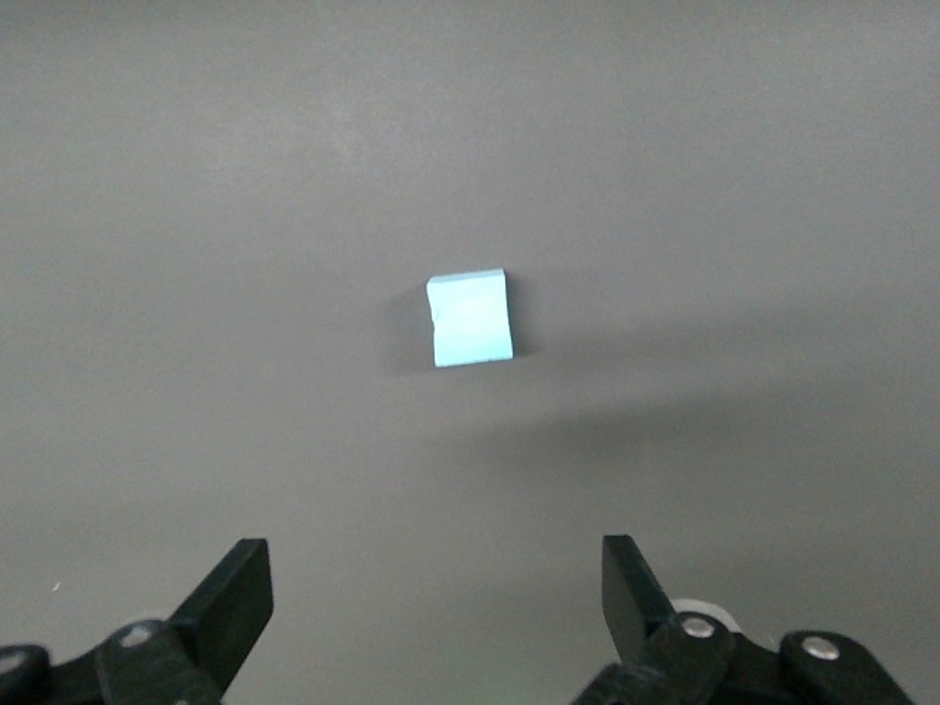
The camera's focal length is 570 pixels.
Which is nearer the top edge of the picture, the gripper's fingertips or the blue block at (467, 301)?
the blue block at (467, 301)
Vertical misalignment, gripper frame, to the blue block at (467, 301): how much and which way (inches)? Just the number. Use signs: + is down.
-3.2
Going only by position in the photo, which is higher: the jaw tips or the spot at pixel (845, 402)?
the spot at pixel (845, 402)
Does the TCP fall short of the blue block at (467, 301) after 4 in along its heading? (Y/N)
Y
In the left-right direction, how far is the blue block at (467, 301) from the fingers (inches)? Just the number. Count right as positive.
0.2
